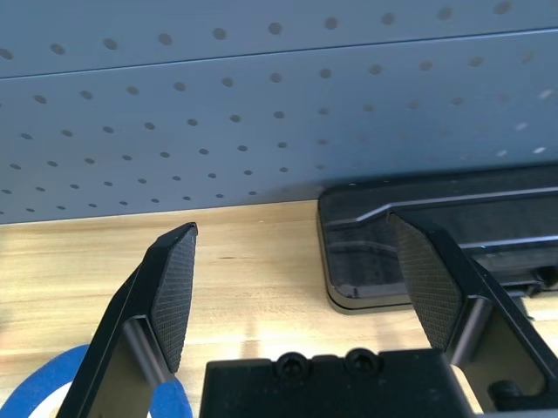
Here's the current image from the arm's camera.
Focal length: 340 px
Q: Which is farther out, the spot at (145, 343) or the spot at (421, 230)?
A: the spot at (421, 230)
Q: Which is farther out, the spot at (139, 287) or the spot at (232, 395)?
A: the spot at (139, 287)
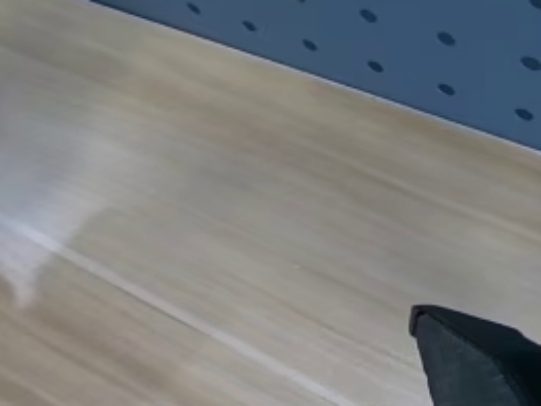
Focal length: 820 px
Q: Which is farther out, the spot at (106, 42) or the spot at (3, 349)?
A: the spot at (106, 42)
